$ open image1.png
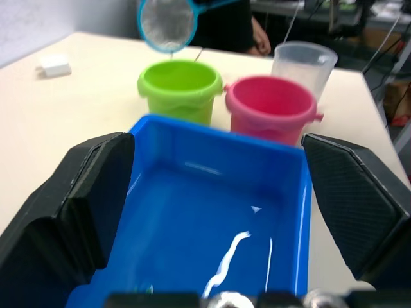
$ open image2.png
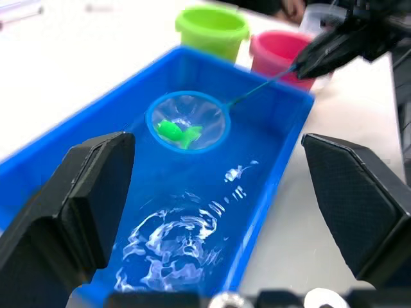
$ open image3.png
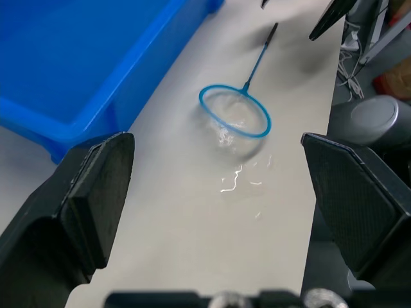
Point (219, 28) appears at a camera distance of 13 inches.
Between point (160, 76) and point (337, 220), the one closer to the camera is point (337, 220).
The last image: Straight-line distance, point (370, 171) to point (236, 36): 12 inches.
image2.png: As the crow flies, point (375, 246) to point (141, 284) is 6 inches.
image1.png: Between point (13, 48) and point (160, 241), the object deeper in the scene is point (13, 48).
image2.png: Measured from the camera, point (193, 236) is 8 inches away.
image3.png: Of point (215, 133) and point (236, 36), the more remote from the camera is point (236, 36).
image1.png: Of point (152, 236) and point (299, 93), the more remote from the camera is point (299, 93).
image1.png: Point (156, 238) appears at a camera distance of 9 inches.
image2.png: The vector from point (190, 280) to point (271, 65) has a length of 9 inches.
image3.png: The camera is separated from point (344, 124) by 15 inches.
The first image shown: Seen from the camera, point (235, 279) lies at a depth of 8 inches.
